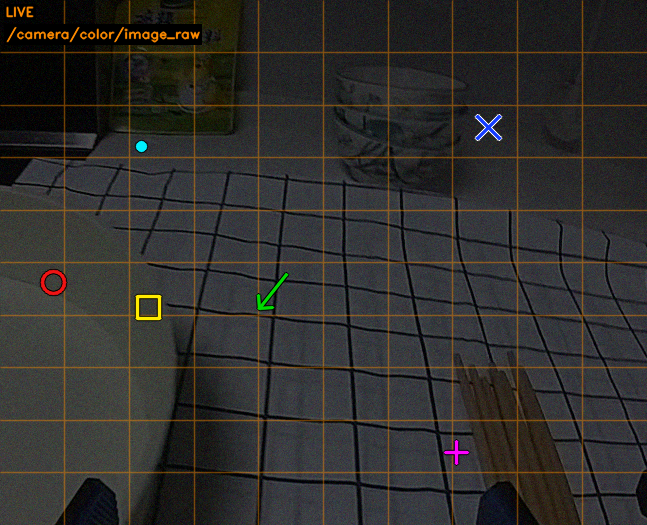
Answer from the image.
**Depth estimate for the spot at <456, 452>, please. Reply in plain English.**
That's 290 millimetres.

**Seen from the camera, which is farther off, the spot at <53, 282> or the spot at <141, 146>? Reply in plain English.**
The spot at <141, 146>, by depth.

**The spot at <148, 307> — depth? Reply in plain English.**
Maybe 239 millimetres.

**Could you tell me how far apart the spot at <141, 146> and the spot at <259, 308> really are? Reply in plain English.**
It comes to 261 millimetres.

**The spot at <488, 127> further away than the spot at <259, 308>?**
Yes.

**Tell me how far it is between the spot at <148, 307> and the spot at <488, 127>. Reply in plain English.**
Just about 475 millimetres.

